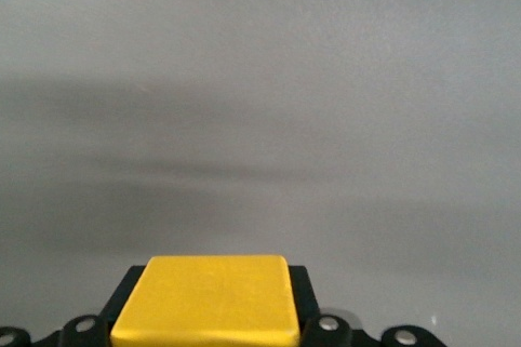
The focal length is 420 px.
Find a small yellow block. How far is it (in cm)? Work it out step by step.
Pixel: (205, 330)
Opposite edges: (111, 329), (298, 329)
Size in pixels = 298 − 111 = 187 px
True size ≈ 4.6 cm
Depth = focal length × true size / size in pixels = 420 × 4.6 / 187 = 10.3 cm
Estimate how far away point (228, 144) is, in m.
0.295
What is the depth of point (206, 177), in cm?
30.2
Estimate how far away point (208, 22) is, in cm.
27.2
